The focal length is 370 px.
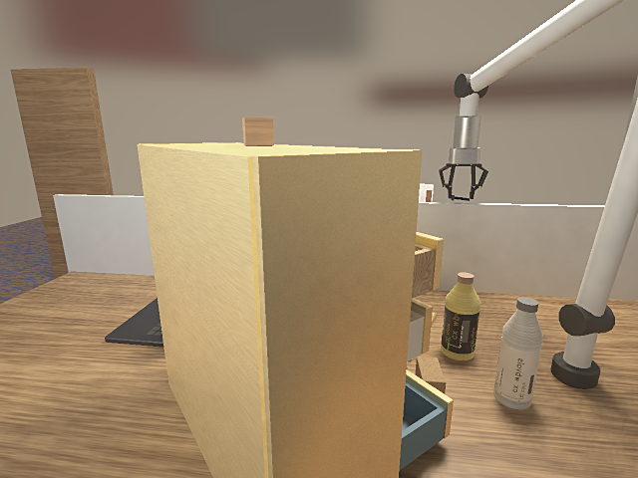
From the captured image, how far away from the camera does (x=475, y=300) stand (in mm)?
716

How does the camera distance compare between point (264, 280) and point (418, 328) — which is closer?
point (264, 280)

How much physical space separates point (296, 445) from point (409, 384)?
295 mm

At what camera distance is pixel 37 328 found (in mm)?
871

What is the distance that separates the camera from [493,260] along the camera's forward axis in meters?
1.033

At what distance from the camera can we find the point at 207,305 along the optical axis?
1.248 feet

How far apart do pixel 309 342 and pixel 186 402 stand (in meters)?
0.361

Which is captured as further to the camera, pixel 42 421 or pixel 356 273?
pixel 42 421

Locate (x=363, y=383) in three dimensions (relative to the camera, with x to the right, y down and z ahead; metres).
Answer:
(0.043, 0.140, 0.355)

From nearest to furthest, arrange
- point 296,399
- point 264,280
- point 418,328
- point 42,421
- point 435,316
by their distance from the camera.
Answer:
point 264,280
point 296,399
point 418,328
point 42,421
point 435,316

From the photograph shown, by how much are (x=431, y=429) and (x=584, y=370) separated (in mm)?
351

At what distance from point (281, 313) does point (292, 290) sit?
1.9 centimetres

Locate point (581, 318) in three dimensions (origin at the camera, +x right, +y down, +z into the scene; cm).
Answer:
(44.9, 13.6, 63.1)

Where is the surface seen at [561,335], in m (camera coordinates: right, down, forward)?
(0.550, 0.218, 0.836)

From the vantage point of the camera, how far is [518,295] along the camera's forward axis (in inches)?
41.06

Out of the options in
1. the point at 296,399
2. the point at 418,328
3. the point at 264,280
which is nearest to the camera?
the point at 264,280

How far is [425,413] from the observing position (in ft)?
1.774

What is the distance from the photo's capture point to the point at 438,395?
1.727 ft

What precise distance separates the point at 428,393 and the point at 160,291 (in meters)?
0.440

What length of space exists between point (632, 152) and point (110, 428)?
0.892 meters

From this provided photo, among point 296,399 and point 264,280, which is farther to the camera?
point 296,399

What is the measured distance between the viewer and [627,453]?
52.6cm

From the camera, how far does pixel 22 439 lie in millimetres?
552
